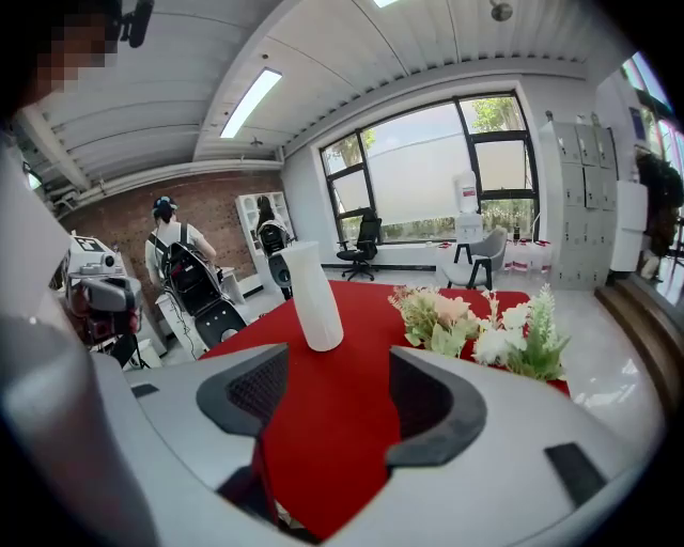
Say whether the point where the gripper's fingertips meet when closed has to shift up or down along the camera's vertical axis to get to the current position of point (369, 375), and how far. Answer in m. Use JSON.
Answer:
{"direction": "down", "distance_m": 0.154}

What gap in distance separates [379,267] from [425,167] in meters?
1.91

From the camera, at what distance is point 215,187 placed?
2.54m

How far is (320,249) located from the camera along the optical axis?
3770mm

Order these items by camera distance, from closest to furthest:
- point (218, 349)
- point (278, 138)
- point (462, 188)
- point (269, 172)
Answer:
point (218, 349), point (462, 188), point (278, 138), point (269, 172)

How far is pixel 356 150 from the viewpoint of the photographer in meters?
2.70

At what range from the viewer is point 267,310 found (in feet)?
8.03

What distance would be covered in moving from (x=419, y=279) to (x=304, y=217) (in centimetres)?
282.6

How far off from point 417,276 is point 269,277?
262.1 cm

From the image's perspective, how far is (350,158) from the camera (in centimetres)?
286.0

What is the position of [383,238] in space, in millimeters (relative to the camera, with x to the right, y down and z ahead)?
(909, -579, 3157)

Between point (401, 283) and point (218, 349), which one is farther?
point (401, 283)

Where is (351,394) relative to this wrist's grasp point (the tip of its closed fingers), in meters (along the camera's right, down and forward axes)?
(0.030, 0.172, 0.136)

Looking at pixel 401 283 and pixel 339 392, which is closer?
pixel 339 392

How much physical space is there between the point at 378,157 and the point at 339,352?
3179 mm

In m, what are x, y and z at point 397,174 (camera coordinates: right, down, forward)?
(1.029, -1.616, 2.503)

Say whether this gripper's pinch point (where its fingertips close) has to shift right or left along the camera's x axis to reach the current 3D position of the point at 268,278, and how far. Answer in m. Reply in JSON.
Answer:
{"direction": "left", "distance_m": 1.350}

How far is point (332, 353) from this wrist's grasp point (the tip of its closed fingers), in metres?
0.28

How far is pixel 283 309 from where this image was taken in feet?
1.94

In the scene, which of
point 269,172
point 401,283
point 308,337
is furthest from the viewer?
point 269,172

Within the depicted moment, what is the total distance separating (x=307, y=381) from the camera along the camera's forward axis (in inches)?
11.15

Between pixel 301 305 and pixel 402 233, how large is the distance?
2960mm

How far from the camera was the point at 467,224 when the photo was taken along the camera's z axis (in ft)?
5.19

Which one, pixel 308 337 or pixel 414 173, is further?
pixel 414 173

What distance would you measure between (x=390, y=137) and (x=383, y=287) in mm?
2958

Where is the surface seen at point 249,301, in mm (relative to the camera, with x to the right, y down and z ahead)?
(-1717, 668, 2898)

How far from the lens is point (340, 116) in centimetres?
217.9
